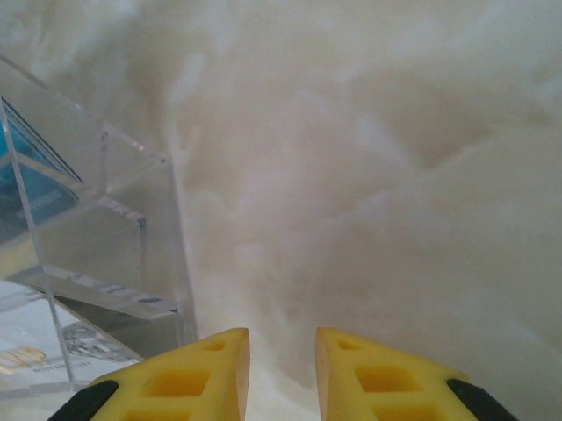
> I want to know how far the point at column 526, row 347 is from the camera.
Approximately 8.2 centimetres.
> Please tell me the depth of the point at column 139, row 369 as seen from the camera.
Approximately 6.8 centimetres.
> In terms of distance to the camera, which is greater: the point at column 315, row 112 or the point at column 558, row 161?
The point at column 315, row 112.
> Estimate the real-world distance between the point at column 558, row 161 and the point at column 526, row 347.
Approximately 4.5 centimetres.
